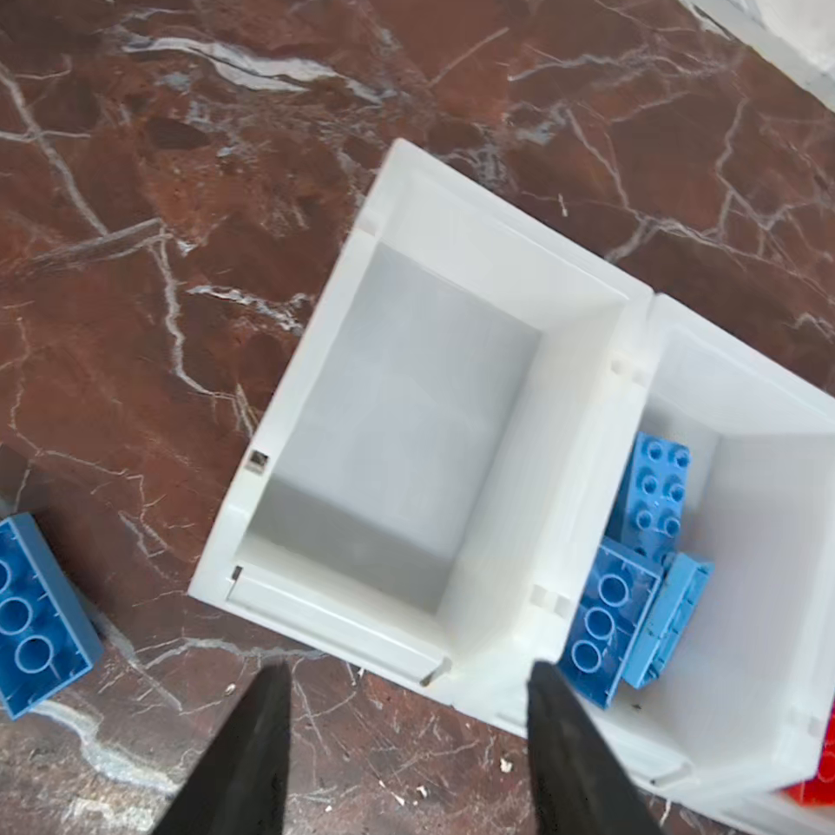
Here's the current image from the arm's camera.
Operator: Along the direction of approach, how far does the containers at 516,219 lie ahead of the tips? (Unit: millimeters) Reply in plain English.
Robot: Looks like 166 mm.
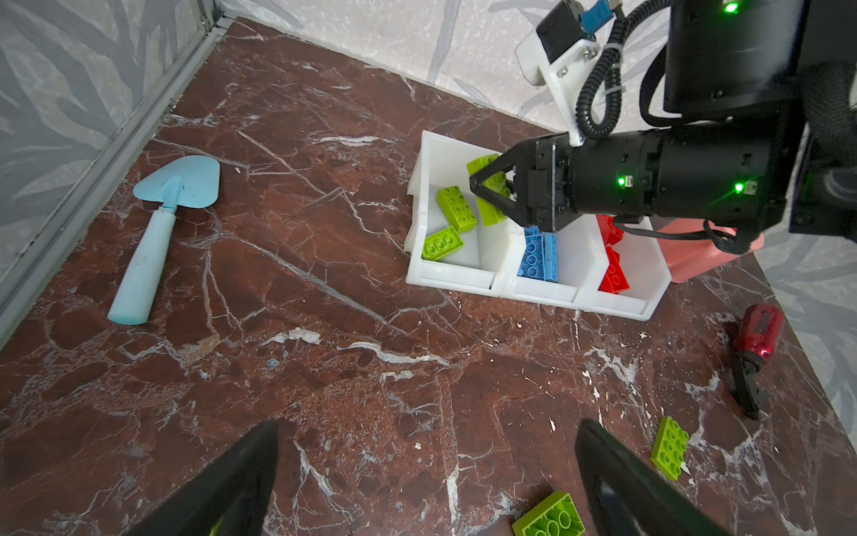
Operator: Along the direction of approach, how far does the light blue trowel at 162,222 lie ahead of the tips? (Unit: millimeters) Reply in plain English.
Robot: Looks like 220 mm.
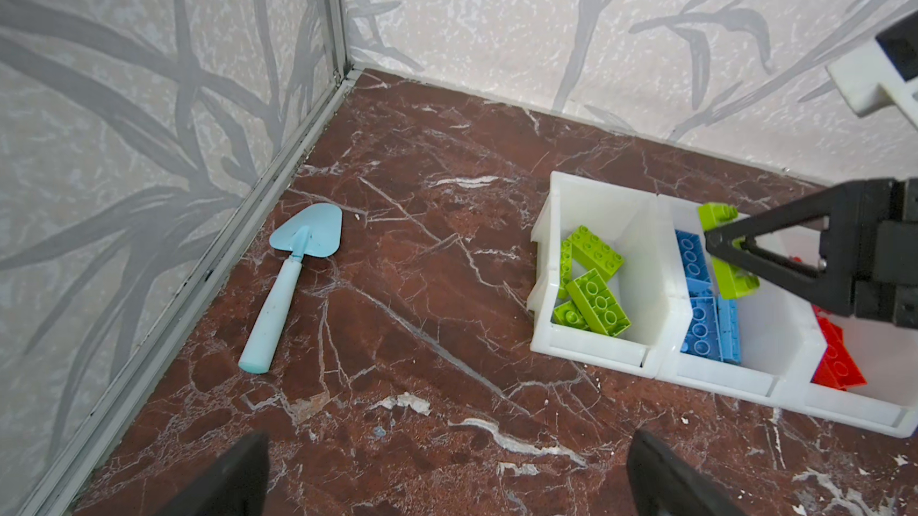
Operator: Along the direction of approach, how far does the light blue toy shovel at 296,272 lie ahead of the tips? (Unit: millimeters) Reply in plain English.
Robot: Looks like 257 mm.
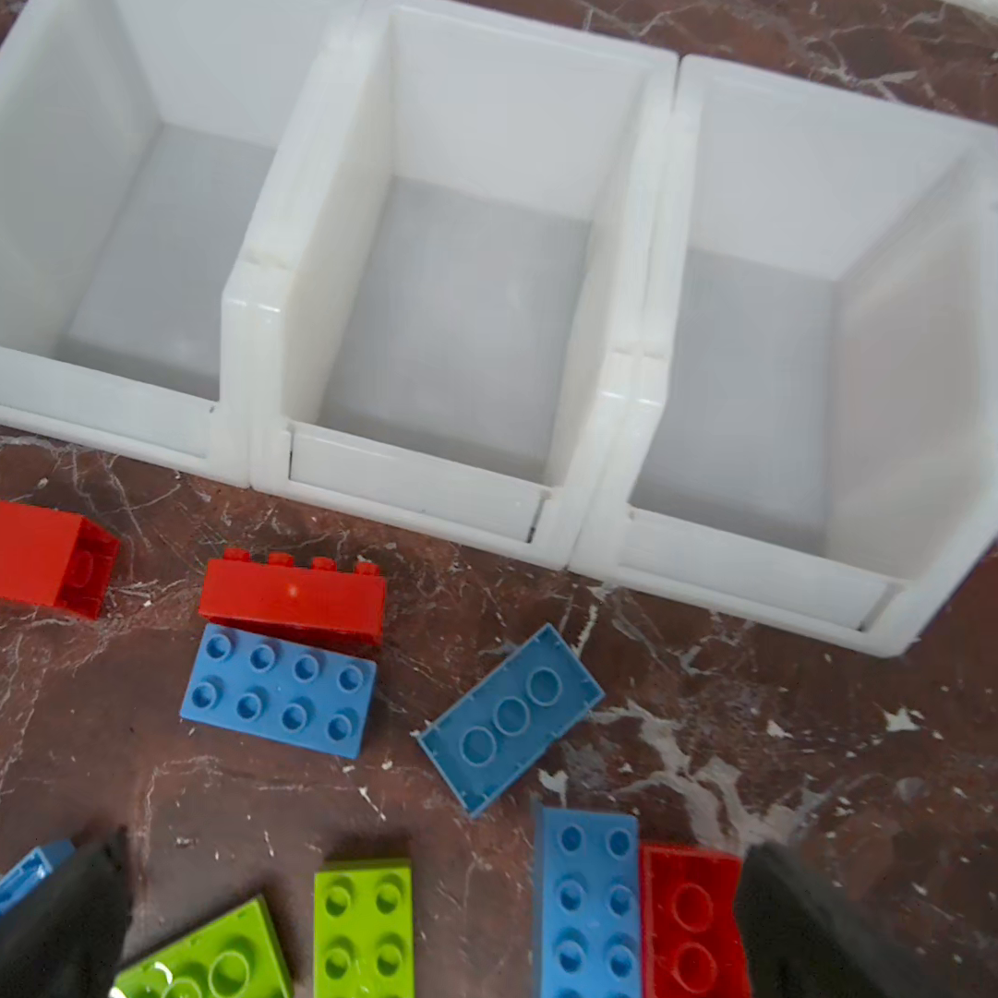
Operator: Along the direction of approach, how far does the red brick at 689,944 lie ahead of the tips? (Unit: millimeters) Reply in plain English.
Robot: Looks like 58 mm.
